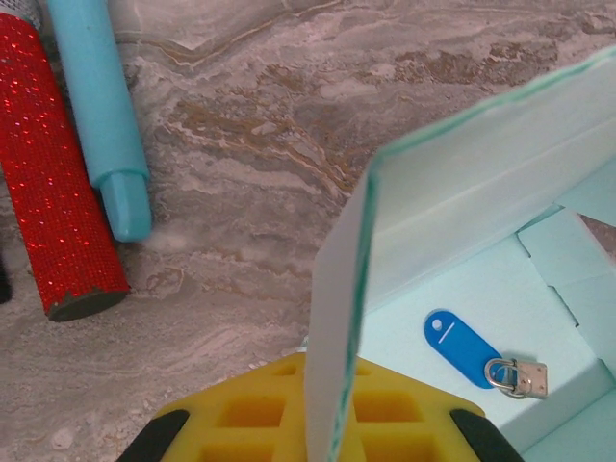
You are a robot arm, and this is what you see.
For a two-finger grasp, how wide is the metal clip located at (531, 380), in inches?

0.8 in.

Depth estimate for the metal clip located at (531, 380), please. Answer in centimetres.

20.6 cm.

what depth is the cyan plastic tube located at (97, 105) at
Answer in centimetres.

21.8 cm.

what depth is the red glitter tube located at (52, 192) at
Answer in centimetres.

19.7 cm.

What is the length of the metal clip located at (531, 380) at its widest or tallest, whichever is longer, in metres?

0.034 m.

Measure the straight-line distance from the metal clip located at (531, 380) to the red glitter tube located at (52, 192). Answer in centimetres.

27.8 cm.

